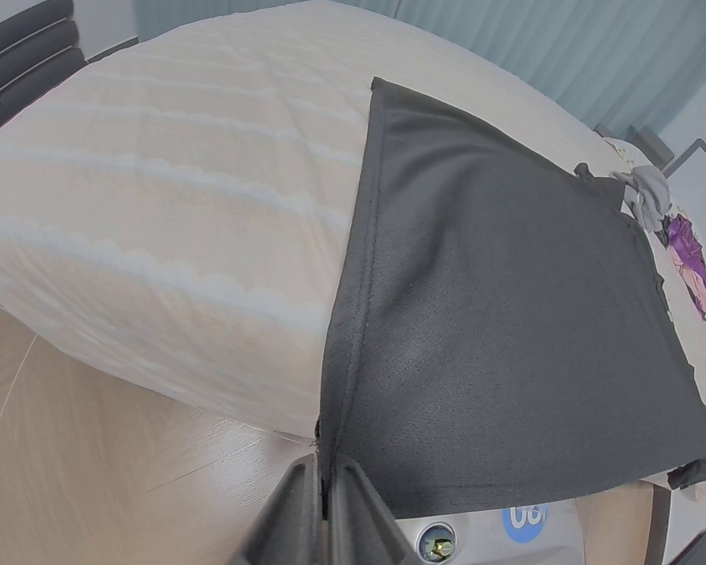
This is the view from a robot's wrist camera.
Question: Measure how far pixel (354, 164) and pixel (501, 455) are from each other. Give it in mm. Digits only.
Answer: 245

Question: Pixel (154, 455) — depth, in mm? Digits only.
Answer: 380

Question: Report the depth value at pixel (354, 164). Give it in mm. Digits only.
Answer: 235

Question: Guess how far pixel (501, 455) is from the lens. Give it in mm. Digits only.
Answer: 146

Question: Could you estimate how far pixel (78, 325) is from the camera, in mm? Digits only.
Answer: 187

